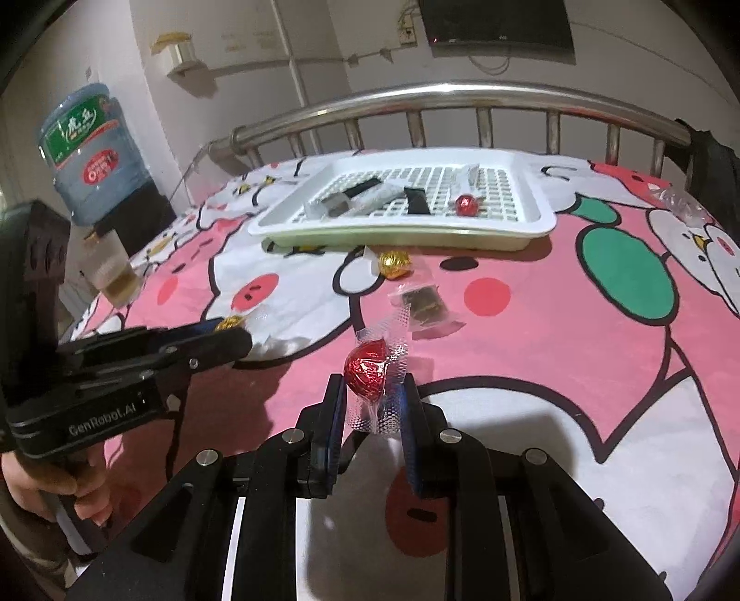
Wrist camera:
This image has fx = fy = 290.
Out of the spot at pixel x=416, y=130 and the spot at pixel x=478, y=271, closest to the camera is the spot at pixel x=478, y=271.
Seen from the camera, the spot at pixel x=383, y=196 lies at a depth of 30.9 cm.
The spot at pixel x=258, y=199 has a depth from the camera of 46.7 cm.
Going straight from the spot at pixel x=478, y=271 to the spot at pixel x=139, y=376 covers 23.0 cm.
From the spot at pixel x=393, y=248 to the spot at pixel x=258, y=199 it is 33.5 cm.
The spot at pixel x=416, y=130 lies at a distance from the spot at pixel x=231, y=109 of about 58.7 cm.
